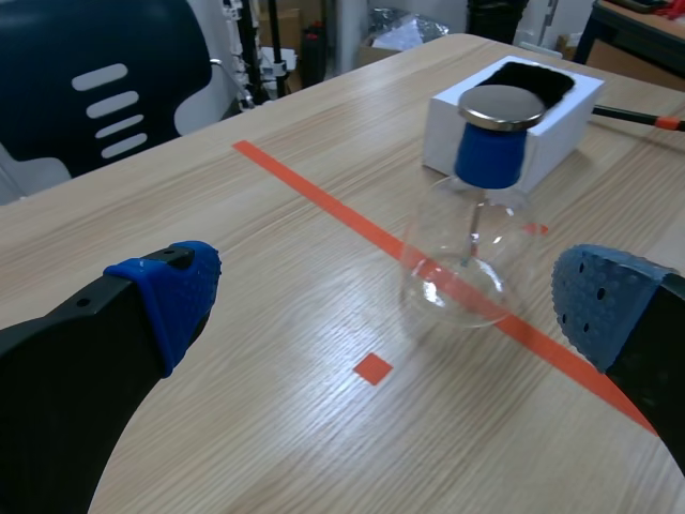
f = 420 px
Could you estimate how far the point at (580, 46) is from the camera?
about 97.2 centimetres
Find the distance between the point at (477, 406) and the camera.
about 26.4 centimetres
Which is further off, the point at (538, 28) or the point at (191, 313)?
the point at (538, 28)
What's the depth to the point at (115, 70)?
about 77.8 centimetres
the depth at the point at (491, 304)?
about 28.0 centimetres
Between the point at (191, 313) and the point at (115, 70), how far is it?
about 87.0 centimetres
